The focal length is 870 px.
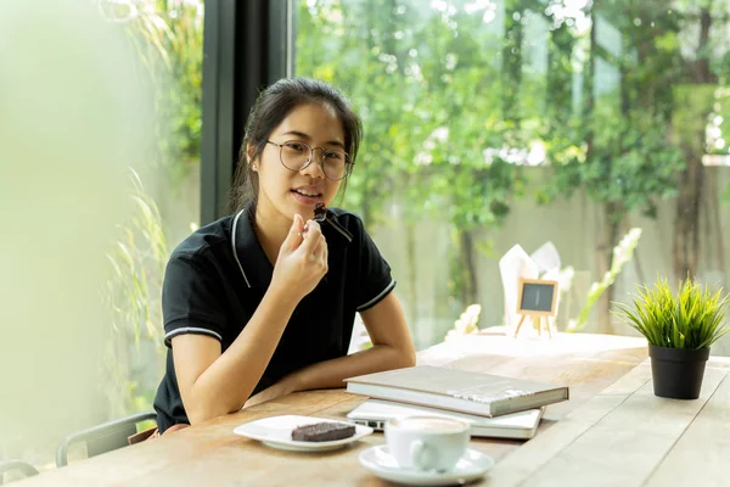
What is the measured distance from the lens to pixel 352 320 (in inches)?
79.0

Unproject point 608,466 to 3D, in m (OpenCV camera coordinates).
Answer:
(0.30, 0.28, 1.08)

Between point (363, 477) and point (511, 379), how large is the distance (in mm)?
497

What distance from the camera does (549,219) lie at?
3004mm

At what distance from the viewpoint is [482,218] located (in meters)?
3.07

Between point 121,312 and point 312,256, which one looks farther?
point 121,312

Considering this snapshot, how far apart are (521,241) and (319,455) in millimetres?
2016

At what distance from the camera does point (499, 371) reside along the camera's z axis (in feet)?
6.25

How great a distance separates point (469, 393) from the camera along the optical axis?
4.29ft

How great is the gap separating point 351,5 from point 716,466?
2.44 metres

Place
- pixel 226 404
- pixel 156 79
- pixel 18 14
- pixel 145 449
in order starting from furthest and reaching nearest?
pixel 156 79 → pixel 18 14 → pixel 226 404 → pixel 145 449

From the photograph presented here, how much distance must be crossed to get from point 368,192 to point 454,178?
325 mm

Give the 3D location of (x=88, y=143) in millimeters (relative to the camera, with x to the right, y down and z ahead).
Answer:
(-786, -285, 2473)

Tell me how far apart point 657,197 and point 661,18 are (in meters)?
0.58

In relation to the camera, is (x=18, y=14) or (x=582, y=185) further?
(x=582, y=185)

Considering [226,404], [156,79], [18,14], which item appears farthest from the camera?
[156,79]

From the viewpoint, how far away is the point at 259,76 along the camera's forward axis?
3152mm

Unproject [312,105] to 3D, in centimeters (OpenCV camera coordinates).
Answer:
(-11, -29, 185)

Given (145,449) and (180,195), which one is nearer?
(145,449)

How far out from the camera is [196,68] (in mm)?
2979

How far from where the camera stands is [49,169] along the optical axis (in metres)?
2.32

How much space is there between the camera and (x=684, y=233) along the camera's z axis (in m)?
2.84

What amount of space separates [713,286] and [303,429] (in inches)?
81.6
